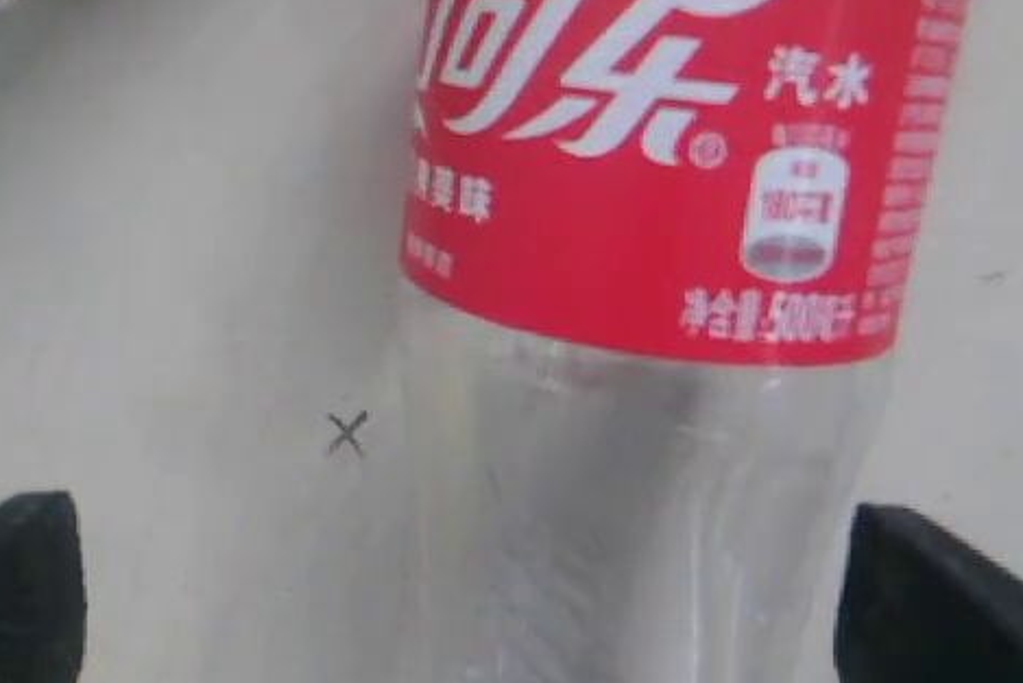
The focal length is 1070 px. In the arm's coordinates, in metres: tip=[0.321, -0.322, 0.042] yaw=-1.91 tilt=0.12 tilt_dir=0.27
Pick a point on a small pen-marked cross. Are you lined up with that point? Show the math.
Small pen-marked cross: pixel (347, 435)
Spot straight below the gripper: (496, 397)
Error right in the image ≈ -0.025 m
Error up in the image ≈ -0.008 m
Image right, in the arm's axes = (cos(yaw), sin(yaw)) = (cos(-1.91), sin(-1.91)) = (-0.333, -0.943)
Image up, in the arm's axes = (-sin(yaw), cos(yaw)) = (0.943, -0.333)
Move = error right × image right + error up × image up = -0.025 × (-0.333, -0.943) + (-0.008) × (0.943, -0.333) = (0.001, 0.026) m
Target = tip + move = (0.321, -0.322) + (0.001, 0.026) = (0.322, -0.296) m
Distance to move = √(0.001² + 0.026²) = 0.026 m
Lined up (within 0.02 m)? 0.026 ≥ 0.02, so no
